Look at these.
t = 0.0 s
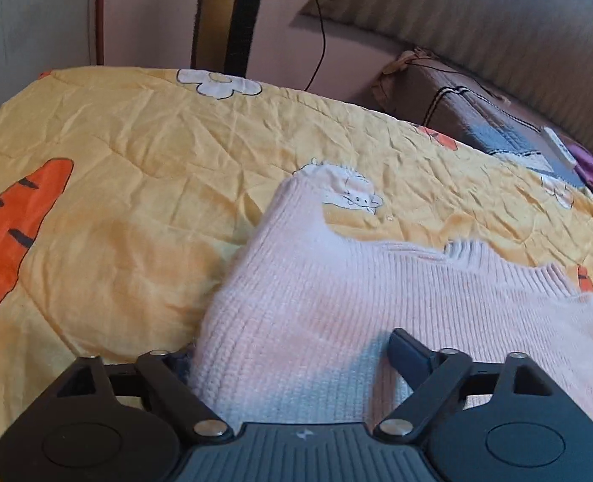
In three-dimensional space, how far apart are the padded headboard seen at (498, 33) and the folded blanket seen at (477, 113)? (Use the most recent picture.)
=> Roughly 547 millimetres in a straight line.
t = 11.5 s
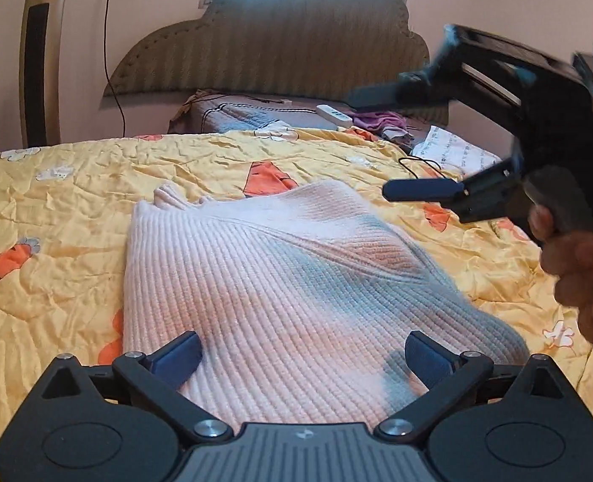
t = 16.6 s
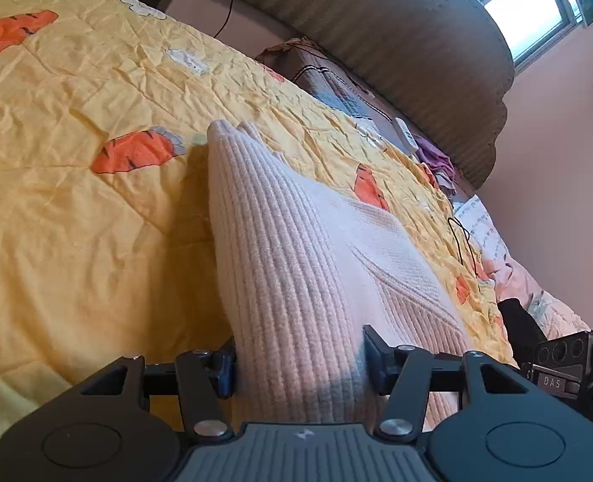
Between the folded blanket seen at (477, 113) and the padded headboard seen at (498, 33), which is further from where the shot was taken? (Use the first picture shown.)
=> That's the padded headboard.
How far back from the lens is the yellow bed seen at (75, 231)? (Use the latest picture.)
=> Close to 155 millimetres.
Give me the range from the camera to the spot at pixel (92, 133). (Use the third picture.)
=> 200 millimetres.
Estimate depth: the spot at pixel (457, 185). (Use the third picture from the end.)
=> 302 millimetres.
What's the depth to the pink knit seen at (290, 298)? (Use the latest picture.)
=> Its depth is about 127 millimetres.
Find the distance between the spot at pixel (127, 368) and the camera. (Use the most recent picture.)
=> Estimated at 81 millimetres.
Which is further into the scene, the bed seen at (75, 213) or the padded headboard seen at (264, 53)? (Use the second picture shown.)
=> I think the padded headboard.
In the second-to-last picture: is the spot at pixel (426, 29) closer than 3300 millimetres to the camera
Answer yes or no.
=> Yes
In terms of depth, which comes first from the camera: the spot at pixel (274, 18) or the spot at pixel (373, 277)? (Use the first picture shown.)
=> The spot at pixel (373, 277) is closer.
